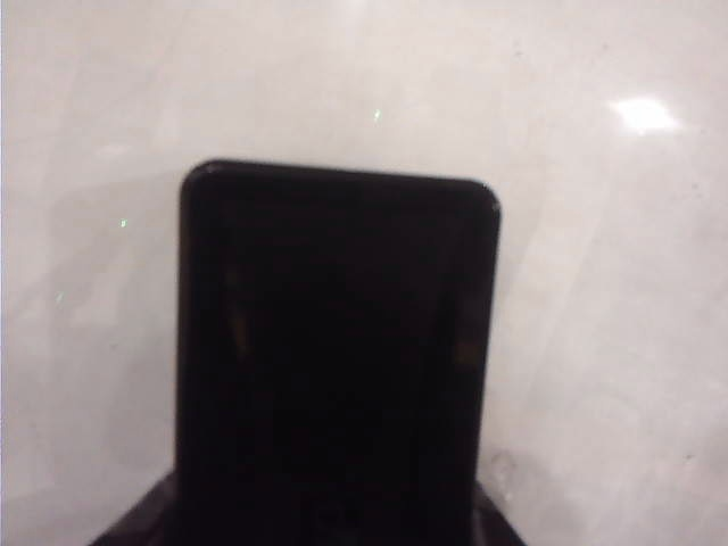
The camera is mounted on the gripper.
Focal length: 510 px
**Question:** Which of these two is further from the camera: pixel (x=6, y=383), pixel (x=637, y=514)?
1: pixel (x=6, y=383) 2: pixel (x=637, y=514)
**Answer:** 2

**Question:** Pick the farther one: pixel (x=151, y=509) or pixel (x=563, y=327).
1: pixel (x=563, y=327) 2: pixel (x=151, y=509)
**Answer:** 1

**Question:** How far off is pixel (x=563, y=393) from whoever took this picture?
1: 12.2 centimetres 2: 5.6 centimetres
**Answer:** 1

**Question:** please estimate depth for pixel (x=406, y=24)
1: 39.4 centimetres 2: 20.1 centimetres 3: 10.3 centimetres 4: 5.3 centimetres
**Answer:** 3

**Question:** What's the camera's distance to pixel (x=499, y=495)?
1: 12.4 centimetres 2: 6.4 centimetres
**Answer:** 1

